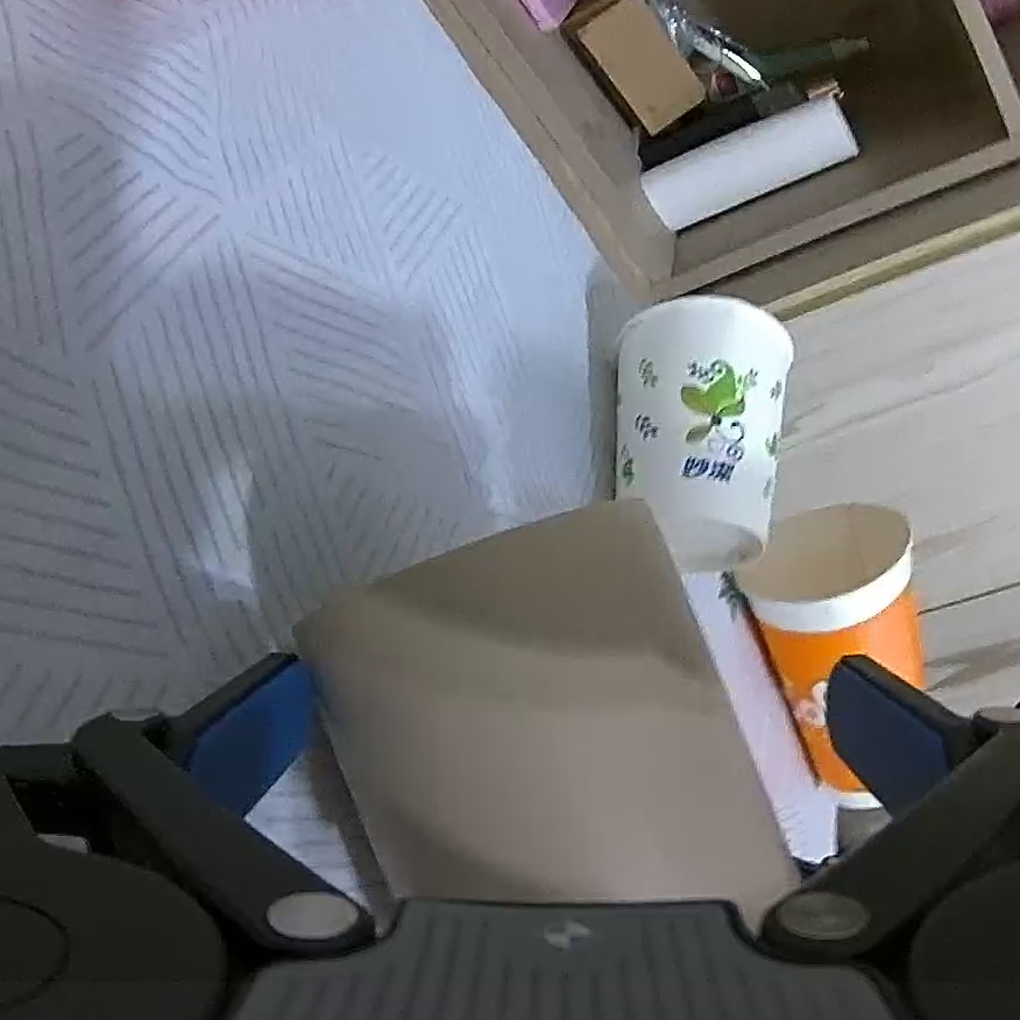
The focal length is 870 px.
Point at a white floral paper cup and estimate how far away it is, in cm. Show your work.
Position in the image: (702, 370)
Edges: (617, 421), (777, 443)
Size in pixels = sqrt((777 - 617)^2 + (443 - 421)^2) = 162 px
Actual size: about 5.6 cm
Depth = focal length * actual size / size in pixels = 870 * 5.6 / 162 = 30.1 cm
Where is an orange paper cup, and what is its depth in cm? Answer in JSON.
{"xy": [831, 580], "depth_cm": 35.2}
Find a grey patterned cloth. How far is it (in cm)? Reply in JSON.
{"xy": [56, 328], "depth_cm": 14.2}
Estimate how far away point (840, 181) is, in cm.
64.5
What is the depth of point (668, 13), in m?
0.689
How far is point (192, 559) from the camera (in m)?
0.157
